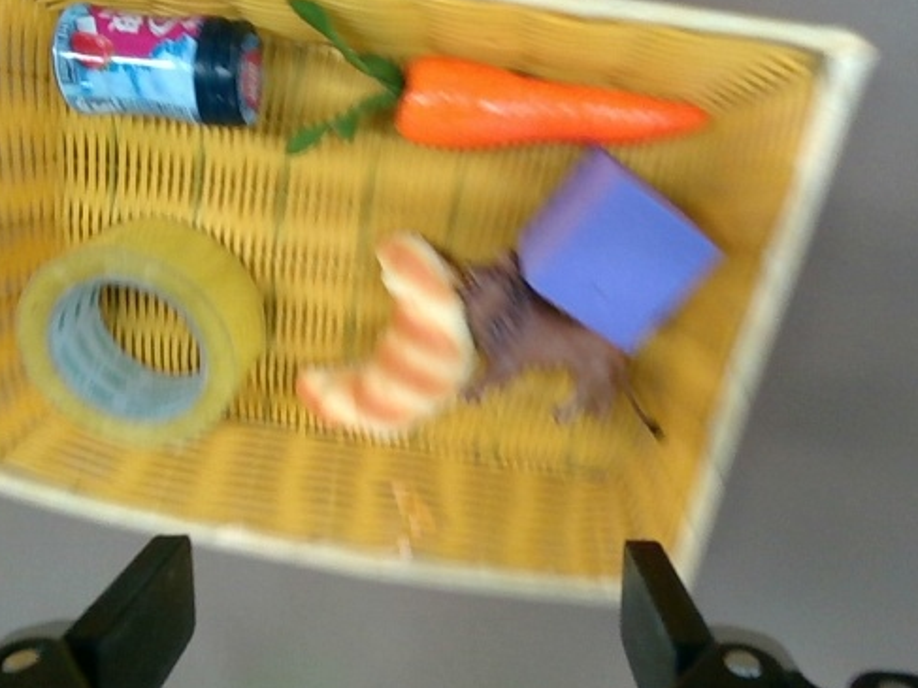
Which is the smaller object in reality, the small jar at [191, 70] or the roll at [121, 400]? The small jar
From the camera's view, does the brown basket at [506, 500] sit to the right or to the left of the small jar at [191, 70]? Right
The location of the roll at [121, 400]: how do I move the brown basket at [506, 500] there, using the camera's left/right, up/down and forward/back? Left: 20.5 cm; up: 6.1 cm; back: 3.1 cm
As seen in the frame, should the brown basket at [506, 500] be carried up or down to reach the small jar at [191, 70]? Up
